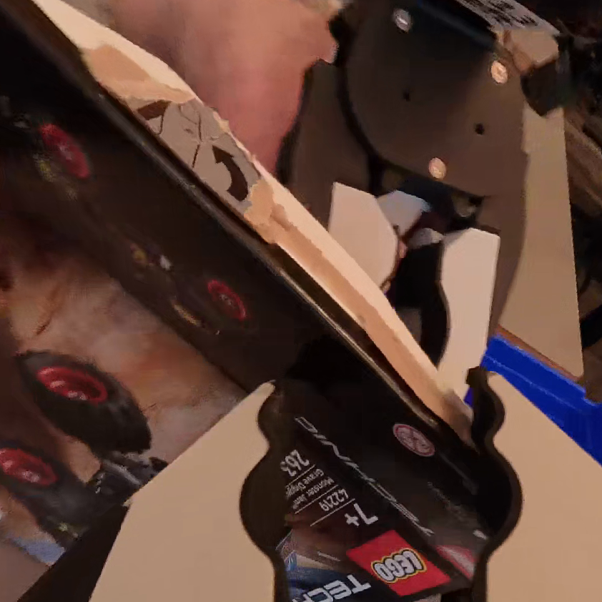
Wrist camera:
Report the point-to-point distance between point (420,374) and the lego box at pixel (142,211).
~0.071m
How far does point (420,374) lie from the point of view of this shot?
~0.132m
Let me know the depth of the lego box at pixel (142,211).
~0.141m
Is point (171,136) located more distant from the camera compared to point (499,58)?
No
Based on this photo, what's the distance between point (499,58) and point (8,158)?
~0.154m
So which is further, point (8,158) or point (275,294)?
Point (8,158)
